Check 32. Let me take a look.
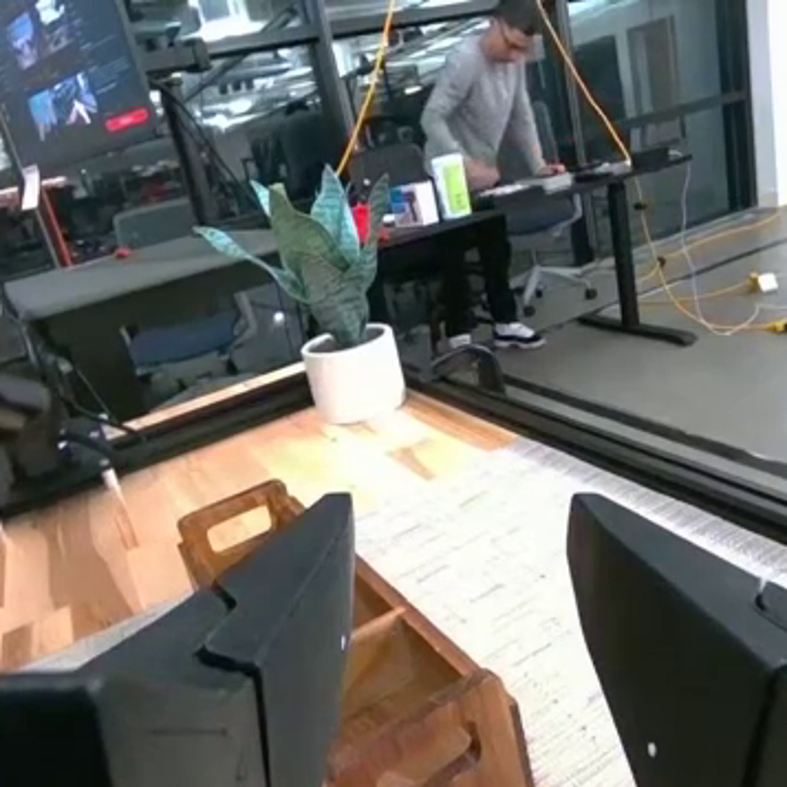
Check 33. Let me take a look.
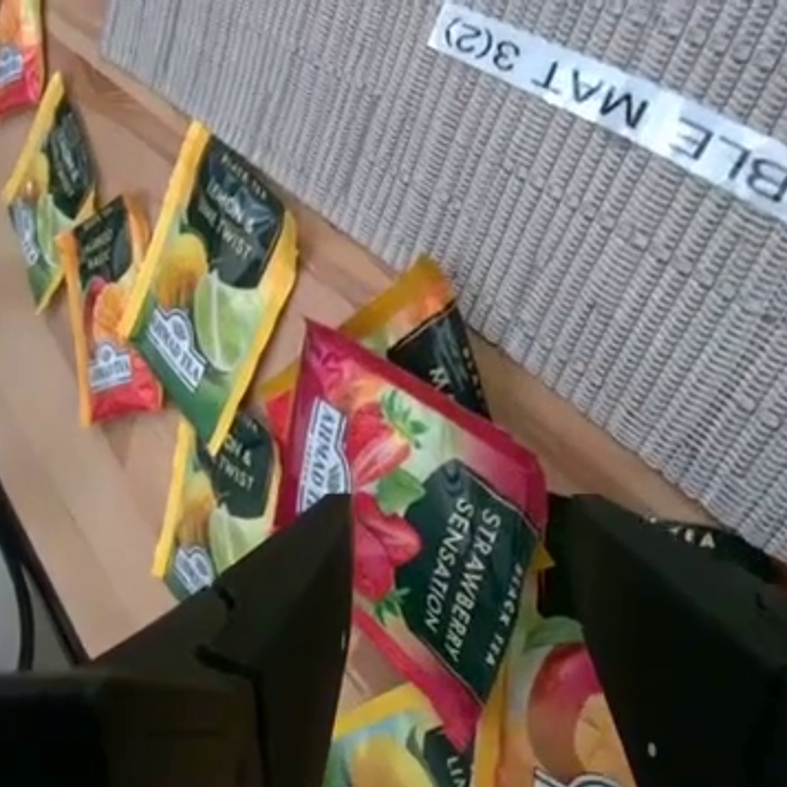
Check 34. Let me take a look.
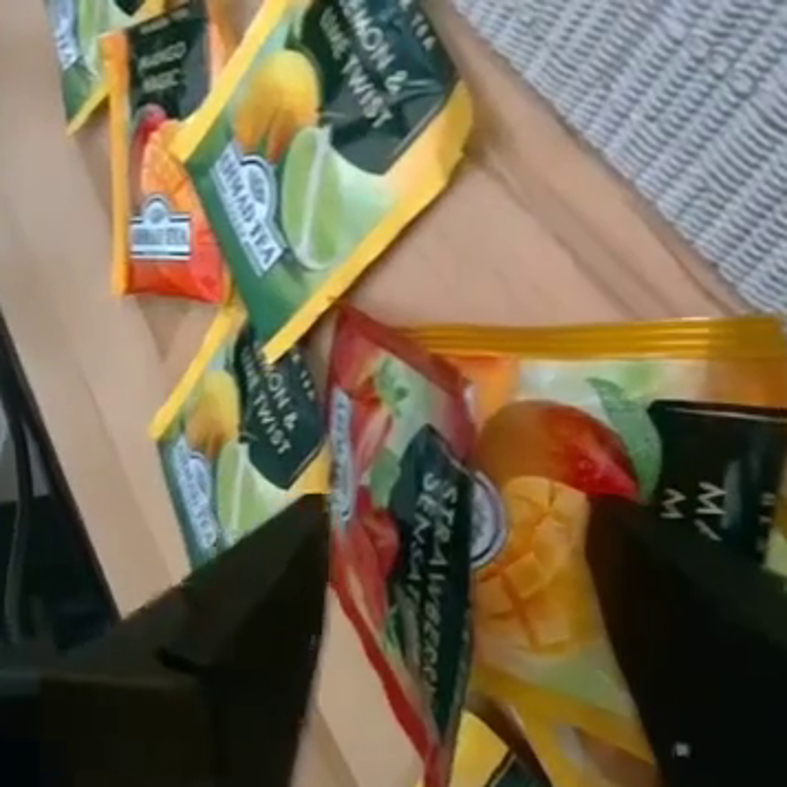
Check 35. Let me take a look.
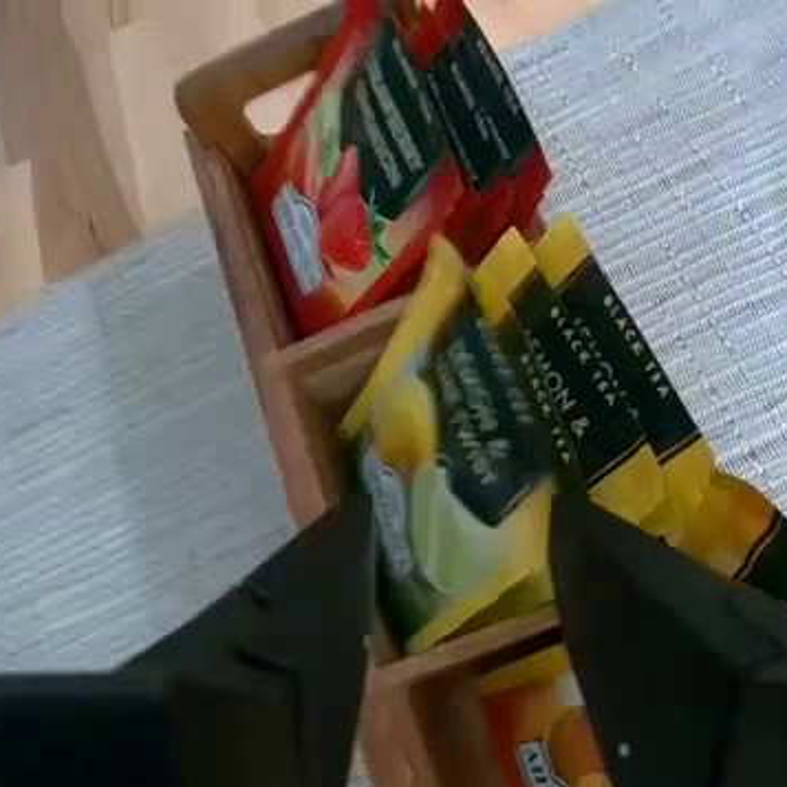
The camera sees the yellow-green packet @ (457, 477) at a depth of fourteen centimetres.
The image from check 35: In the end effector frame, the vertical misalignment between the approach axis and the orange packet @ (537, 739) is five centimetres down.
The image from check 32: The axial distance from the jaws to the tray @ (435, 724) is nine centimetres.
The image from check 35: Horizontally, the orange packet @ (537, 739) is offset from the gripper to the right.
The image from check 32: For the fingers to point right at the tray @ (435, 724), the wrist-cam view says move down.
